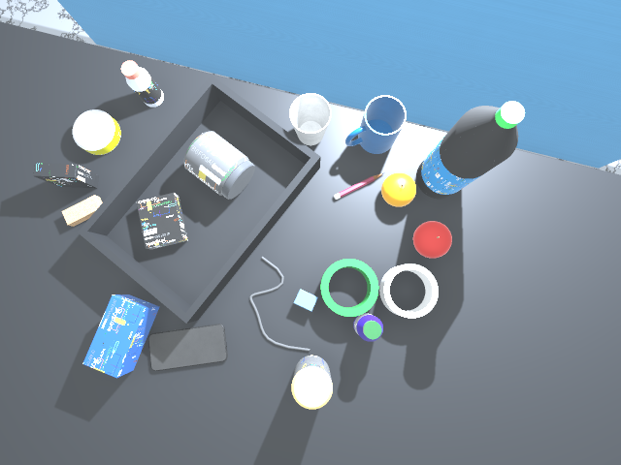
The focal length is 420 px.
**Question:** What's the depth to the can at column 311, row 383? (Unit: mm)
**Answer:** approximately 671 mm

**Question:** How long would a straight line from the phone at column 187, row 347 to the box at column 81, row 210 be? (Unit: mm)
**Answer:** approximately 336 mm

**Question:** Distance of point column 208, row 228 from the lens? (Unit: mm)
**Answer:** approximately 824 mm

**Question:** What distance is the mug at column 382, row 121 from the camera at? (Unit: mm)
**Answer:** approximately 849 mm

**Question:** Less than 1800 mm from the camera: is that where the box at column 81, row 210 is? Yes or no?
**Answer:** yes

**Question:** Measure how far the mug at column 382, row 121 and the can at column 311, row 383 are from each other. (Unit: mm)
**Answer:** approximately 515 mm

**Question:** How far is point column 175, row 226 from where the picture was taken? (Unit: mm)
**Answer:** approximately 793 mm

